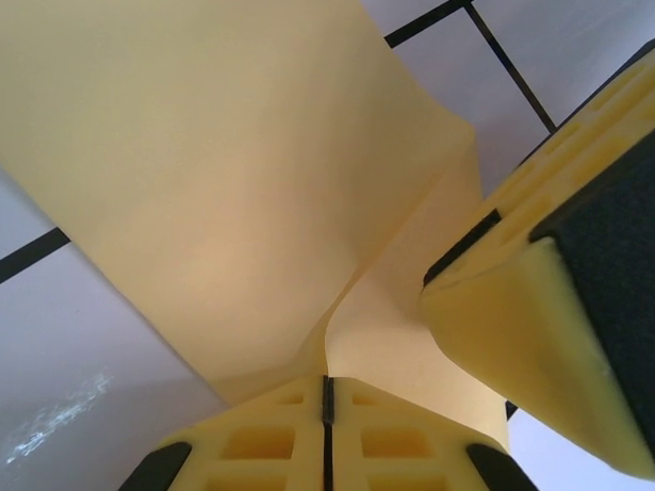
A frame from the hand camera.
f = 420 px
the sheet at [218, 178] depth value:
9.8 cm
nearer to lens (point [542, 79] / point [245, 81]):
Point [245, 81]
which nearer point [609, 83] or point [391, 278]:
Point [609, 83]
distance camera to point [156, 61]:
9.7 cm
